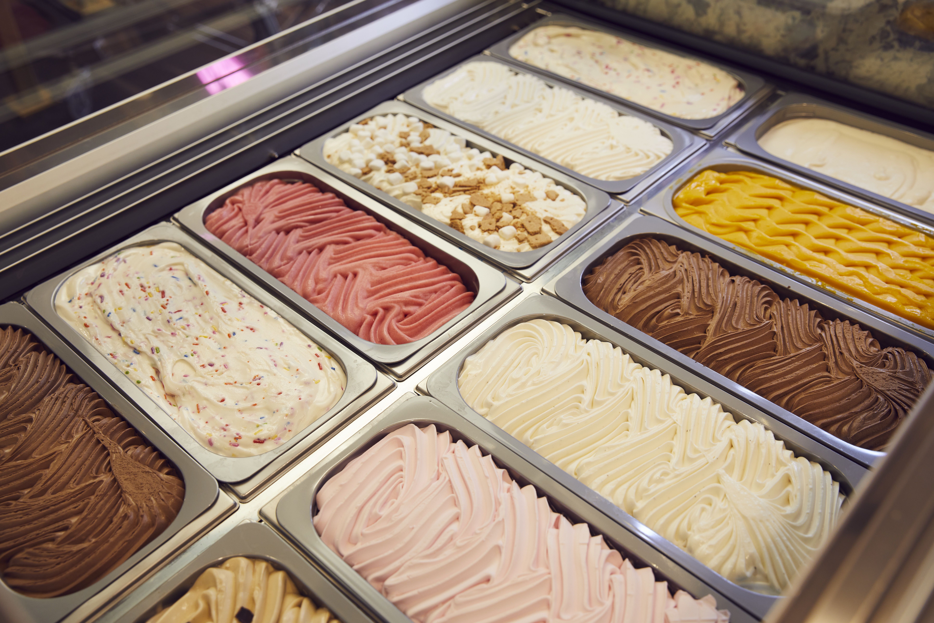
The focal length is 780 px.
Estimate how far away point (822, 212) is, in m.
0.768
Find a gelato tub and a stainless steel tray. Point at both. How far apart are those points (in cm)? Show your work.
Gelato tub: pixel (206, 353), depth ≈ 62.1 cm
Stainless steel tray: pixel (161, 417), depth ≈ 56.6 cm
Difference in the image plane ≈ 4.6 cm
Depth difference = 62.1 - 56.6 = 5.5 cm
Total distance = sqrt(difference in the image plane^2 + depth difference^2) = sqrt(4.6^2 + 5.5^2) = 7.2 cm
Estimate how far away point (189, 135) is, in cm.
72.4
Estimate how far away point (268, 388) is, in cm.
59.7
